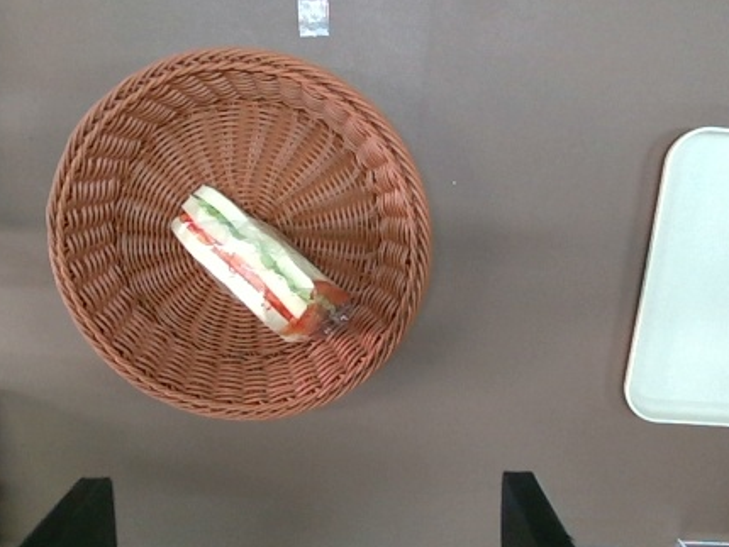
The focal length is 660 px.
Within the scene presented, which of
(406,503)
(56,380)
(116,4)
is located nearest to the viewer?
(116,4)

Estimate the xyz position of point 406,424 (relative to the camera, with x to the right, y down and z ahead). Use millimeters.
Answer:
(38, 137, 608)

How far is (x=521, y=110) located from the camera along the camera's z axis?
0.539m

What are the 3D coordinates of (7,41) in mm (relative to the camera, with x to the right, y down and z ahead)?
(-288, -187, 513)

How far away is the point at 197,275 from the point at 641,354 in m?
0.395

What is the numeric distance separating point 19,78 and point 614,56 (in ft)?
1.591

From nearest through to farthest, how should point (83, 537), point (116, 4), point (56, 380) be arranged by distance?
point (83, 537) → point (116, 4) → point (56, 380)

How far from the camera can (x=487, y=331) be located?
0.586 metres

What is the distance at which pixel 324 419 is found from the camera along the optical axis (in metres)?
0.604

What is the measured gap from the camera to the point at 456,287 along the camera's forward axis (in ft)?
1.888

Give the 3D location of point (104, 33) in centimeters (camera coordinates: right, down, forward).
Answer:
(-20.9, -19.3, 51.4)

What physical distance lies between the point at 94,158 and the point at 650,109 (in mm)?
449

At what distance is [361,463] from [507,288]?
0.210 meters

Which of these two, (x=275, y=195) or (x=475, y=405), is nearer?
(x=275, y=195)

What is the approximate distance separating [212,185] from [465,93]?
22.0 centimetres

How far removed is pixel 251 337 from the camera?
0.568m

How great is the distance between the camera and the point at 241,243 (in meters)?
0.481

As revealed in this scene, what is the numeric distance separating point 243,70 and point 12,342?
0.325m

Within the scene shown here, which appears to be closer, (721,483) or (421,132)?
(421,132)

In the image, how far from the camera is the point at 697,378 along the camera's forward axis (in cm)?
60.1

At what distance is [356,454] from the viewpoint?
2.015ft

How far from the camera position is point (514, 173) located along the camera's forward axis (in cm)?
55.1

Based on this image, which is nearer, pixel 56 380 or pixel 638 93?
pixel 638 93
